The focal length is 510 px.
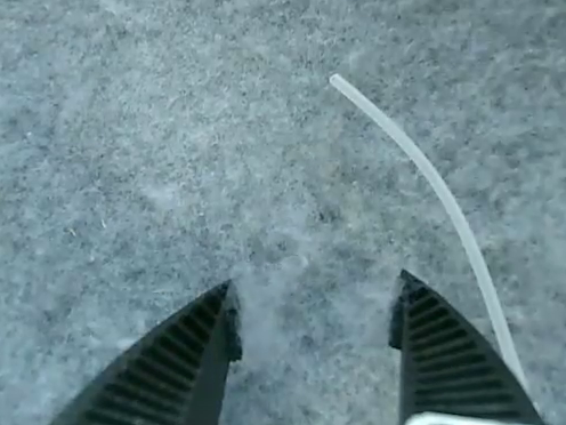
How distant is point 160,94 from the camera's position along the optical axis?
0.508 feet

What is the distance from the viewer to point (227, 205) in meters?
0.145

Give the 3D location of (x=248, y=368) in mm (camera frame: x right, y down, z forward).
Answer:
(-9, 41, 134)

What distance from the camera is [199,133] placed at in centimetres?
15.1

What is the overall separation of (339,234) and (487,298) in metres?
0.041

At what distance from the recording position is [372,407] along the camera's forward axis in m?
0.129

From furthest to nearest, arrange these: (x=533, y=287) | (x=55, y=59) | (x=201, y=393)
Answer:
(x=55, y=59) > (x=533, y=287) > (x=201, y=393)

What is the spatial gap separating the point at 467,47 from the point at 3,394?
0.161 m

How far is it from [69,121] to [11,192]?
27mm

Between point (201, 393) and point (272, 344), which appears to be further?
point (272, 344)

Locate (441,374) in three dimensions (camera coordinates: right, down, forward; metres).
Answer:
(0.028, 0.029, 0.092)

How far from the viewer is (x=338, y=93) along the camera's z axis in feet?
0.490

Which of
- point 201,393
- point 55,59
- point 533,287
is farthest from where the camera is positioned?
point 55,59

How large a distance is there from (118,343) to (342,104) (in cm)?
9.1

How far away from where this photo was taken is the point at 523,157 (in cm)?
14.0

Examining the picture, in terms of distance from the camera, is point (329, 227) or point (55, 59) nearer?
point (329, 227)

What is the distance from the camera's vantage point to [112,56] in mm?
159

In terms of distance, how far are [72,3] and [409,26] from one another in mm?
106

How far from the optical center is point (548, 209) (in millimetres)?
137

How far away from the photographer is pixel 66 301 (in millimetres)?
143

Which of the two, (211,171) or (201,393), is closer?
(201,393)

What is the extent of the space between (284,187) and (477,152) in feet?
0.174

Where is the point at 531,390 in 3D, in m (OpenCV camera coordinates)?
(0.060, 0.043, 0.127)
